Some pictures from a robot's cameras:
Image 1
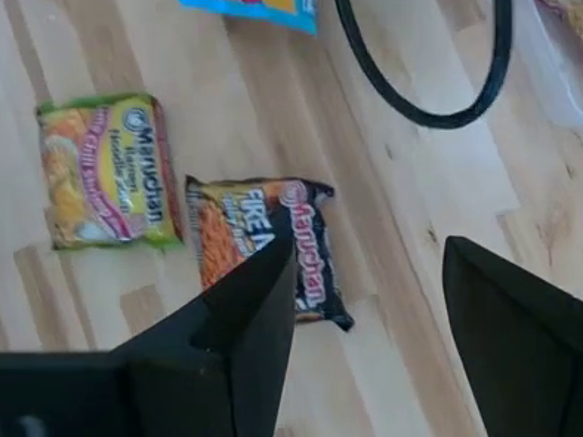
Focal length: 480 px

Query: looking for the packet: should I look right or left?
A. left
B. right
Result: A.
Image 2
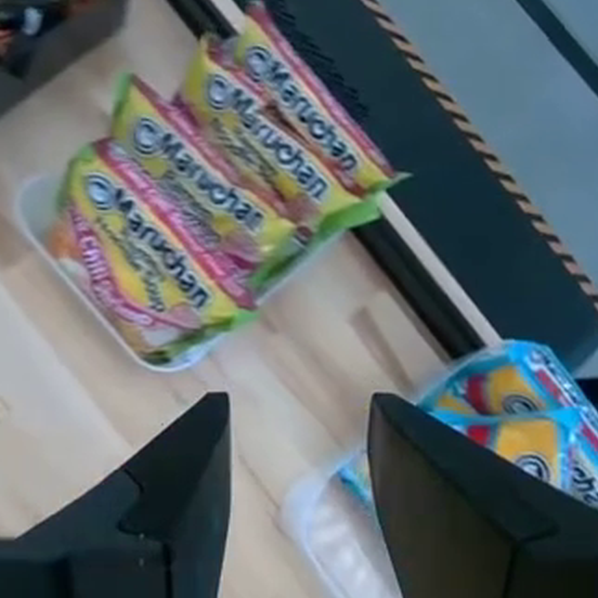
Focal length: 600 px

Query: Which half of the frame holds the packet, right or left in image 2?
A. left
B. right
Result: A.
